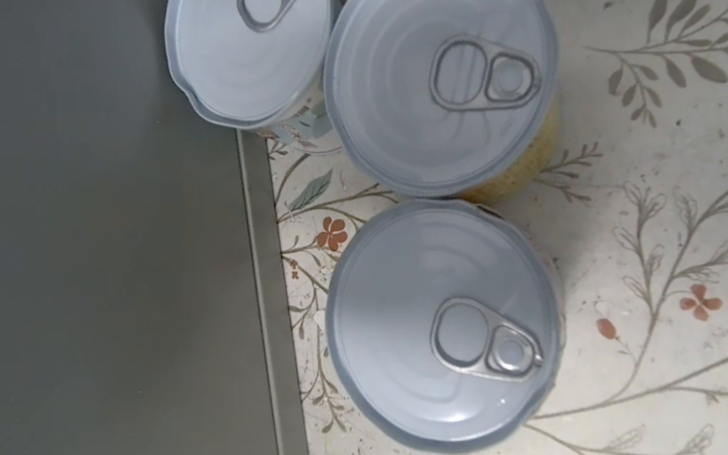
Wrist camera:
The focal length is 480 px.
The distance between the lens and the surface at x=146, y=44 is 0.191 meters.
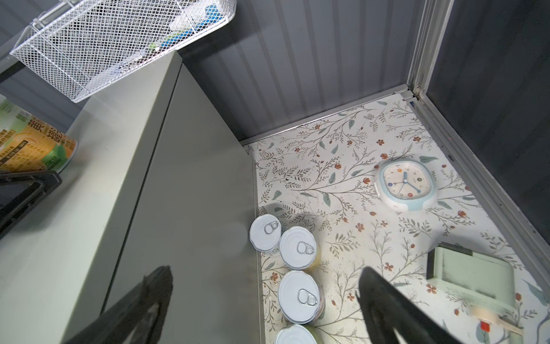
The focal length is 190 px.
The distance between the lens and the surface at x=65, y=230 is 0.183 meters.
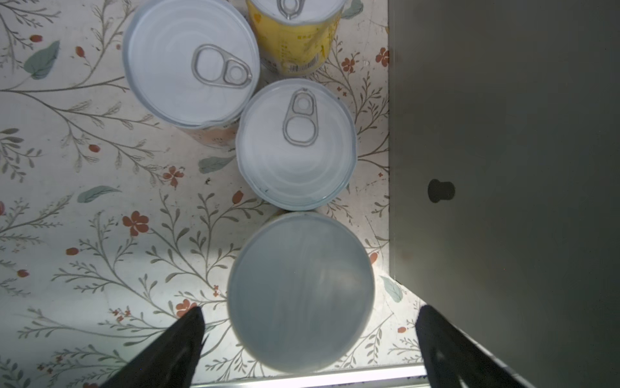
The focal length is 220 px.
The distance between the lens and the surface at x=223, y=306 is 0.186 meters.
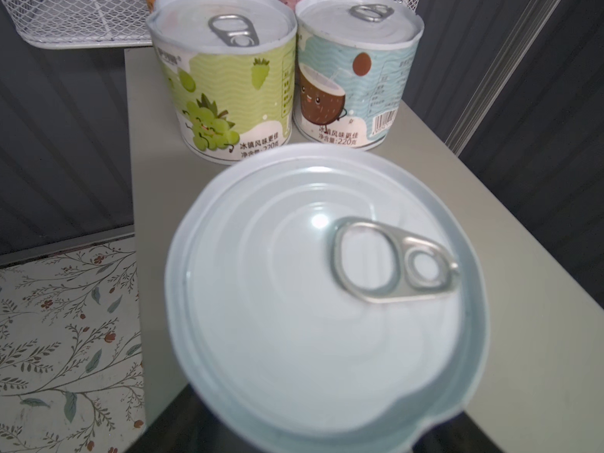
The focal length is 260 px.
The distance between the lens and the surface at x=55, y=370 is 0.400 meters.
